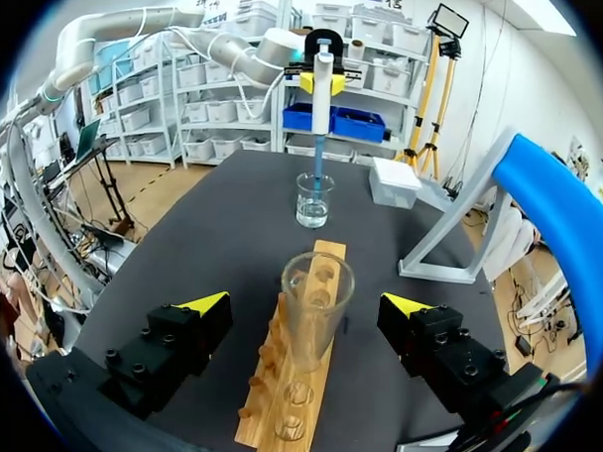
**So how far is the rack located at [292, 388] from the spot at [379, 272]?**
Close to 23.4cm.

**Give me the direct distance from the spot at [237, 333] to the spot at [319, 165].**
~27.8cm

**Out of the rack located at [292, 388] and the spot at [237, 333], which is closer in?**
The rack located at [292, 388] sits closer.

